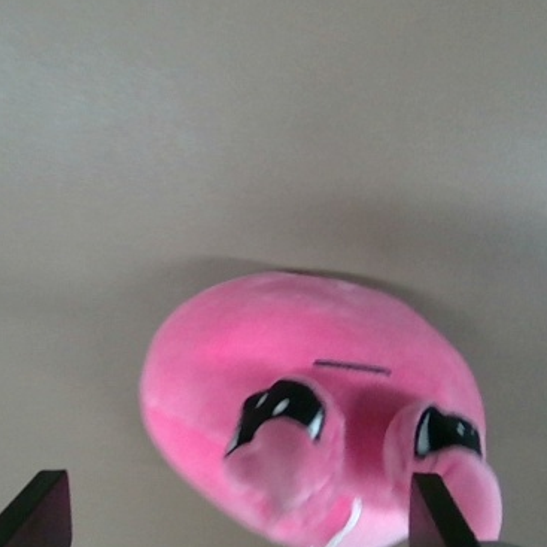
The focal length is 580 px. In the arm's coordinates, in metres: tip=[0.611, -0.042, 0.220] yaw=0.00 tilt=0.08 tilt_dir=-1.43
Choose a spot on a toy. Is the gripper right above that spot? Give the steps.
Toy: pixel (303, 392)
Where the gripper would land: (248, 412)
Error right in the image ≈ 0.023 m
Error up in the image ≈ 0.006 m
Image right, in the arm's axes = (cos(yaw), sin(yaw)) = (cos(0.00), sin(0.00)) = (1.000, 0.000)
Image up, in the arm's axes = (-sin(yaw), cos(yaw)) = (0.000, 1.000)
Move = error right × image right + error up × image up = 0.023 × (1.000, 0.000) + 0.006 × (0.000, 1.000) = (0.023, 0.006) m
New position = tip + move = (0.611, -0.042) + (0.023, 0.006) = (0.634, -0.036) m
Length of the move = √(0.023² + 0.006²) = 0.024 m
Lined up (within 0.02 m)? 0.024 ≥ 0.02, so no
